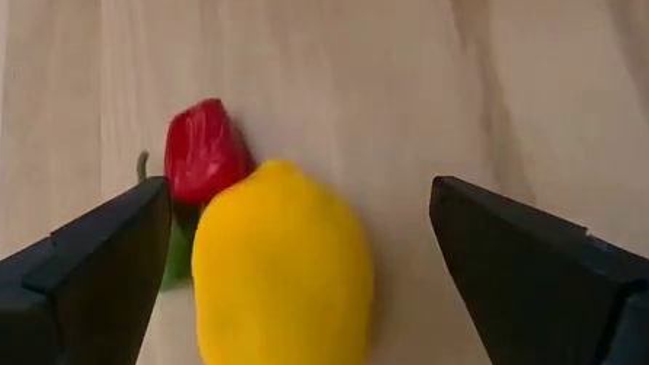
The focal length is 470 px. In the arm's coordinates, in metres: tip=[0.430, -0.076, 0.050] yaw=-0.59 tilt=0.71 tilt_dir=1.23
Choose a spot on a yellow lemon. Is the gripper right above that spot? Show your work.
Yellow lemon: pixel (280, 255)
Spot straight below the gripper: (309, 213)
Error right in the picture ≈ -0.007 m
Error up in the picture ≈ -0.011 m
Picture right, in the arm's axes = (cos(yaw), sin(yaw)) = (cos(-0.59), sin(-0.59)) = (0.831, -0.556)
Picture up, in the arm's axes = (-sin(yaw), cos(yaw)) = (0.556, 0.831)
Move = error right * picture right + error up * picture up = -0.007 * (0.831, -0.556) + (-0.011) * (0.556, 0.831) = (-0.012, -0.005) m
New position = tip + move = (0.430, -0.076) + (-0.012, -0.005) = (0.418, -0.081) m
Length of the move = sqrt((-0.012)^2 + (-0.005)^2) = 0.013 m
Lined up (within 0.02 m)? 0.013 < 0.02, so yes
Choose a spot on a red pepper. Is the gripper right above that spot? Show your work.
Red pepper: pixel (208, 163)
Spot straight below the gripper: (309, 213)
Error right in the picture ≈ -0.032 m
Error up in the picture ≈ 0.019 m
Picture right, in the arm's axes = (cos(yaw), sin(yaw)) = (cos(-0.59), sin(-0.59)) = (0.831, -0.556)
Picture up, in the arm's axes = (-sin(yaw), cos(yaw)) = (0.556, 0.831)
Move = error right * picture right + error up * picture up = -0.032 * (0.831, -0.556) + 0.019 * (0.556, 0.831) = (-0.016, 0.034) m
New position = tip + move = (0.430, -0.076) + (-0.016, 0.034) = (0.414, -0.042) m
Length of the move = sqrt((-0.016)^2 + 0.034^2) = 0.038 m
Lined up (within 0.02 m)? 0.038 >= 0.02, so no
